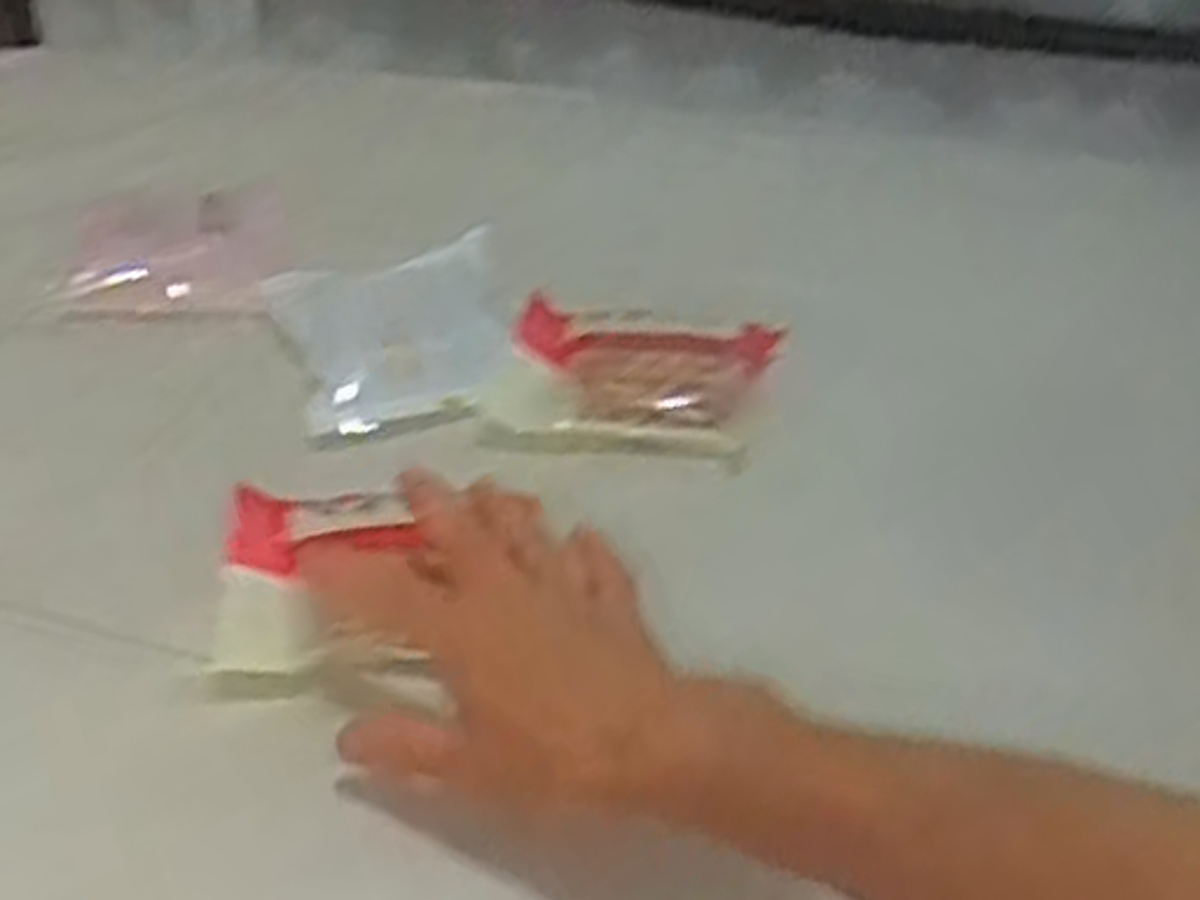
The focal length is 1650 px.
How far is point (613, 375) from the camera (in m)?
0.701
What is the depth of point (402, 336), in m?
0.723
